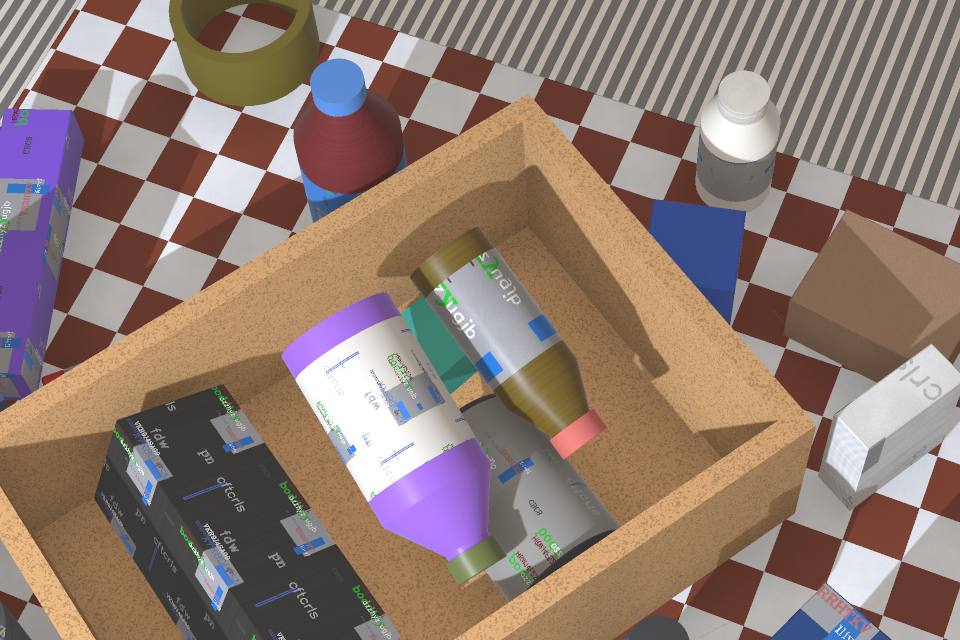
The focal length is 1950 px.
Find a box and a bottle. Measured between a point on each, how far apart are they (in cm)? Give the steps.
Box: pixel (876, 300), depth ≈ 113.1 cm
Bottle: pixel (737, 143), depth ≈ 115.2 cm
Gap across the image ≈ 12.1 cm
Depth gap = 115.2 − 113.1 = 2.1 cm
Straight-line distance = √(gap across the image² + depth gap²) = √(12.1² + 2.1²) = 12.3 cm
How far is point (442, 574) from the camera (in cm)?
111.0
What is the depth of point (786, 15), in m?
2.068
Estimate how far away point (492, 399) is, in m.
1.083
